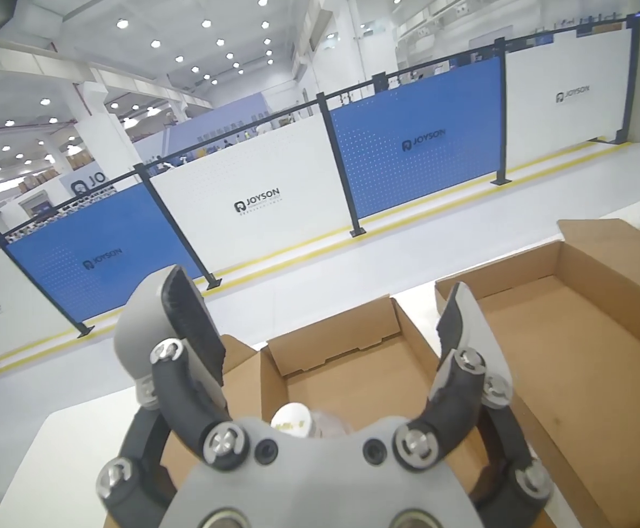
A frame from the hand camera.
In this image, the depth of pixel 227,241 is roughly 7.8 feet.
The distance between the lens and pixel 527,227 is 5.8 feet.
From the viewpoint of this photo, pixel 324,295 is 6.1 feet away.
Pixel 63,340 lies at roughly 8.5 feet from the camera.
